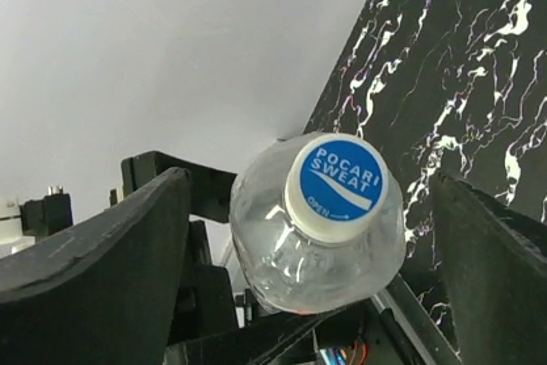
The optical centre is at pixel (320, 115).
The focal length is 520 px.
1. The bottle's position minus the fingertip position, in camera axes x forward, y right, z up, units of m: what is it?
[0.000, 0.001, -0.006]
